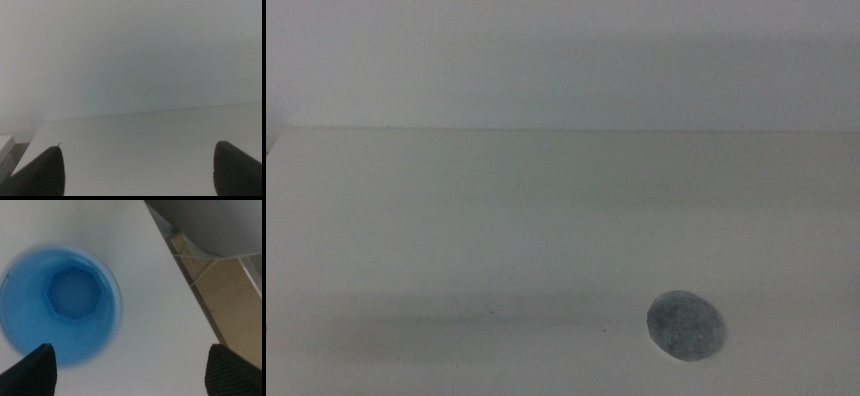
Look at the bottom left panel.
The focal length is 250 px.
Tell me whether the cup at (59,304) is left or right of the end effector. Left.
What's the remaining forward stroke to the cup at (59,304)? 3.8 in.
